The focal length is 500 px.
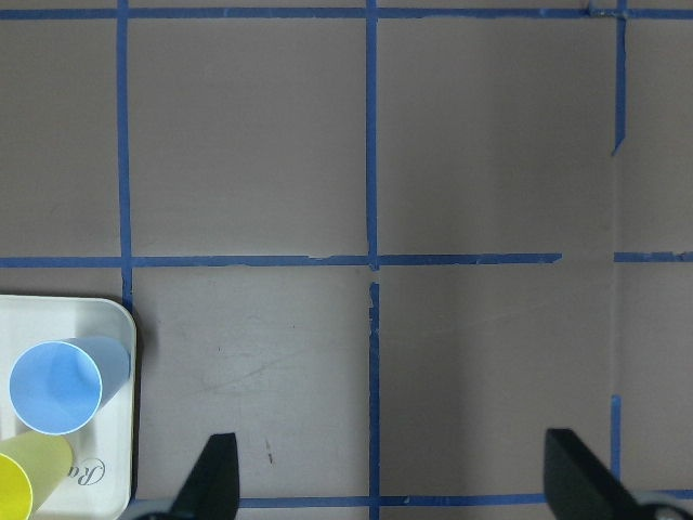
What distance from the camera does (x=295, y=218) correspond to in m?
0.49

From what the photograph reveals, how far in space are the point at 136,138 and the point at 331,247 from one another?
0.22 metres

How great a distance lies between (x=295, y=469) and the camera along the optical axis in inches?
19.57

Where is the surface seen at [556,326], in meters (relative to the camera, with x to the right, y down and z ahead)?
(0.203, 0.067, 0.497)

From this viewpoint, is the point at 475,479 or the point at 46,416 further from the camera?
the point at 475,479

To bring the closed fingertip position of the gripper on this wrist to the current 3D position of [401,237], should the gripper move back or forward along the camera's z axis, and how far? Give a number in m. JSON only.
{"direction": "forward", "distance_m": 0.332}

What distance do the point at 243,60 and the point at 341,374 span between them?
0.32 metres

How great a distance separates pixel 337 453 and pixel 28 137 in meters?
0.43

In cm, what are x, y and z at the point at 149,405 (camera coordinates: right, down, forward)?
(-19.8, 14.4, 49.3)

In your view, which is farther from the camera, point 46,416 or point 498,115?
point 498,115

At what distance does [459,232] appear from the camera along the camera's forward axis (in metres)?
0.49

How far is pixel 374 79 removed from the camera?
48.7 cm

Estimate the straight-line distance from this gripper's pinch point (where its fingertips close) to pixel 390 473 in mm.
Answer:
373

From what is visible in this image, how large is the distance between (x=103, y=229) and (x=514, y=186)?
40.4 cm

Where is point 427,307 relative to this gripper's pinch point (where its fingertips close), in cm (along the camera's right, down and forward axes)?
(6.3, -1.1, 33.4)

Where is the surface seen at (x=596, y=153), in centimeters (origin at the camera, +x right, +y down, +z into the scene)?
(24.1, -10.4, 49.3)

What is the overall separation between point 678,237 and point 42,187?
627mm

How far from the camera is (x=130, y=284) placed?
1.604 ft

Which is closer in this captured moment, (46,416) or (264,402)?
(46,416)

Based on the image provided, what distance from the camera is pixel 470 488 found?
0.50m

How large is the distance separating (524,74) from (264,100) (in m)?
0.26

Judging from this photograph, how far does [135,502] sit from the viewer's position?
0.49 m

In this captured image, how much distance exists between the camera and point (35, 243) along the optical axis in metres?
0.49

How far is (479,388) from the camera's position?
0.50 metres

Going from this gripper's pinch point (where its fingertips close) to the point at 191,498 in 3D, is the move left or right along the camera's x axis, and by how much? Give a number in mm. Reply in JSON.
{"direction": "left", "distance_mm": 48}
